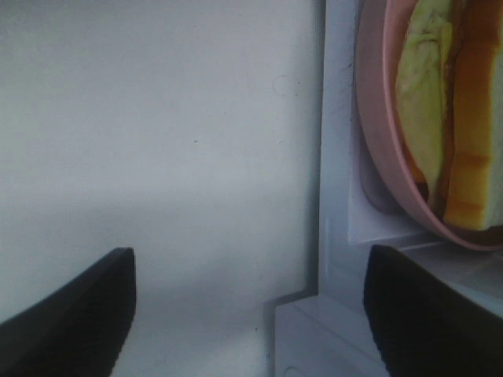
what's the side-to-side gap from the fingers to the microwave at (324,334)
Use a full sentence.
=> The left/right displacement of the microwave at (324,334) relative to the tool tip is 4.0 centimetres to the right.
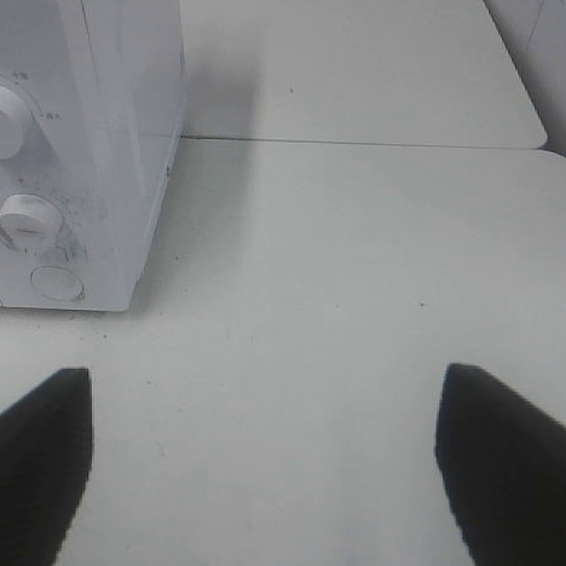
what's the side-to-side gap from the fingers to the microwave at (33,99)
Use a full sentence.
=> The left/right displacement of the microwave at (33,99) relative to the tool tip is 11.7 centimetres to the left.
